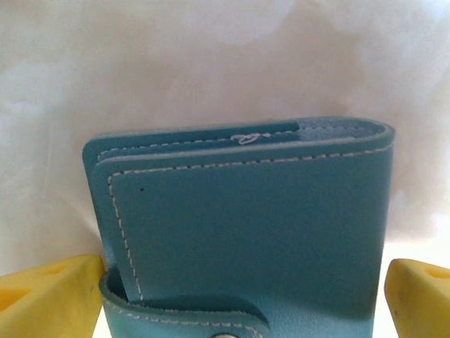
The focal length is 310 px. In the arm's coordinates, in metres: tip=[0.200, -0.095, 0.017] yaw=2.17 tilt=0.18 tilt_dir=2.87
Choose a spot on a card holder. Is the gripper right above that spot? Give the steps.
Card holder: at (249, 236)
Where the gripper would land: (246, 272)
Gap right in the image: about -0.002 m
Gap up in the image: about 0.022 m
Image right, in the arm's axes = (cos(yaw), sin(yaw)) = (cos(2.17), sin(2.17)) = (-0.564, 0.826)
Image up, in the arm's axes = (-sin(yaw), cos(yaw)) = (-0.826, -0.564)
Move = gap right * image right + gap up * image up = -0.002 * (-0.564, 0.826) + 0.022 * (-0.826, -0.564) = (-0.017, -0.014) m
New position = tip + move = (0.200, -0.095) + (-0.017, -0.014) = (0.183, -0.109) m
Distance to move = sqrt((-0.017)^2 + (-0.014)^2) = 0.022 m
Lined up (within 0.02 m)? 0.022 >= 0.02, so no
